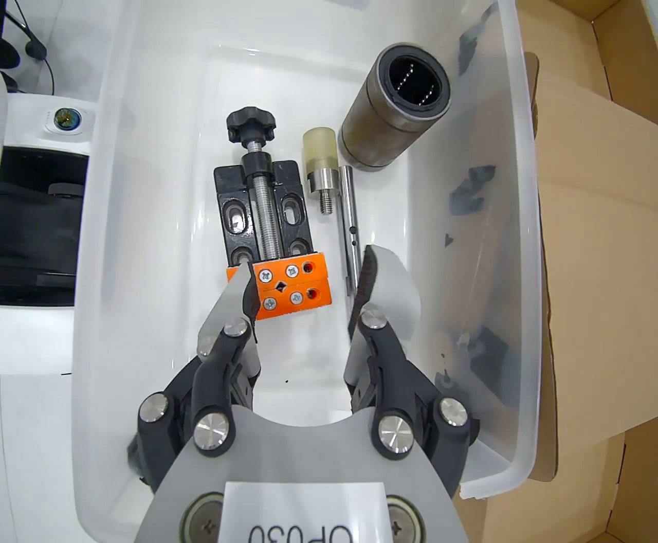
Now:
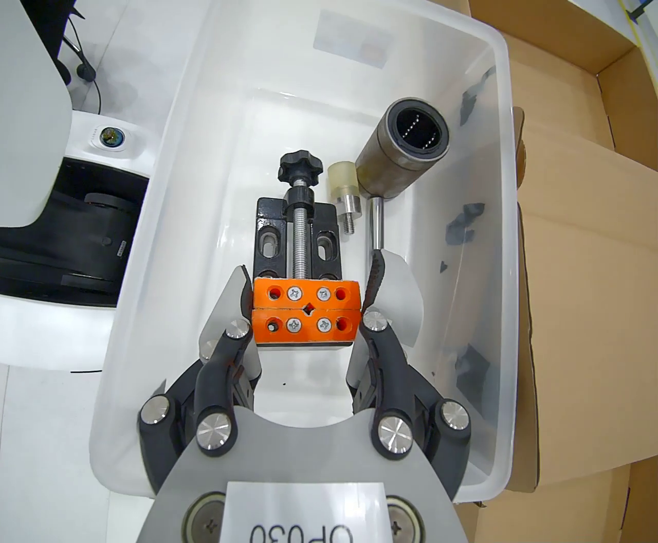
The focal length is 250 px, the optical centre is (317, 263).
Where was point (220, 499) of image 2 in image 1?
on the gripper
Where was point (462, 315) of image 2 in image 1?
[471, 293]
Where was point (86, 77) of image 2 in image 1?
[36, 55]
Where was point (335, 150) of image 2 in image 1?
[317, 113]
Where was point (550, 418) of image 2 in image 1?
[559, 388]
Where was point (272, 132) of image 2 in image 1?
[242, 95]
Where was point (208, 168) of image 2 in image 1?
[170, 144]
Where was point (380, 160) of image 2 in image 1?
[372, 122]
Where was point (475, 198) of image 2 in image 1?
[483, 160]
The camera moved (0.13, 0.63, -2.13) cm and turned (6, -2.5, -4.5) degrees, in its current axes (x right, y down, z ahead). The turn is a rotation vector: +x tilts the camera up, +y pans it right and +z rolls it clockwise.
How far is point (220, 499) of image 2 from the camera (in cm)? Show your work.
Same point in image 1: it moves with the camera, so can't triangulate
Depth: about 4.8 cm
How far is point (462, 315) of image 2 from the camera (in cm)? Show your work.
Same point in image 1: (471, 293)
Lens distortion: too large to triangulate
Depth: about 15.9 cm
